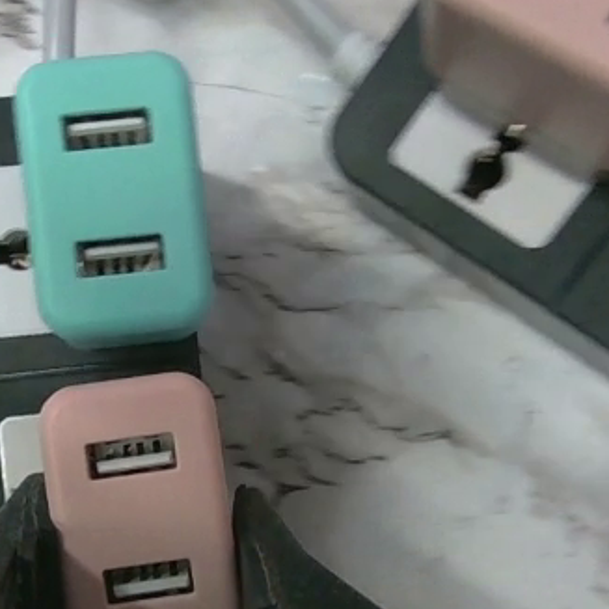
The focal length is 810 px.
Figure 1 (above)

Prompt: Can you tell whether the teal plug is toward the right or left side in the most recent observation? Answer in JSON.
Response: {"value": "left"}

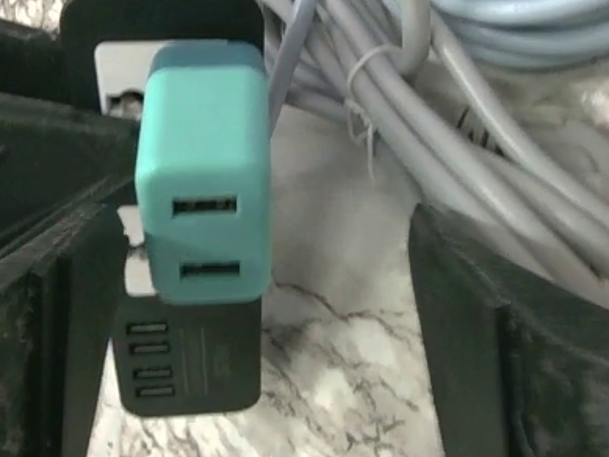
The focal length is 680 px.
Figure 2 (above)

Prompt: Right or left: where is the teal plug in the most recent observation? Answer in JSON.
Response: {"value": "left"}

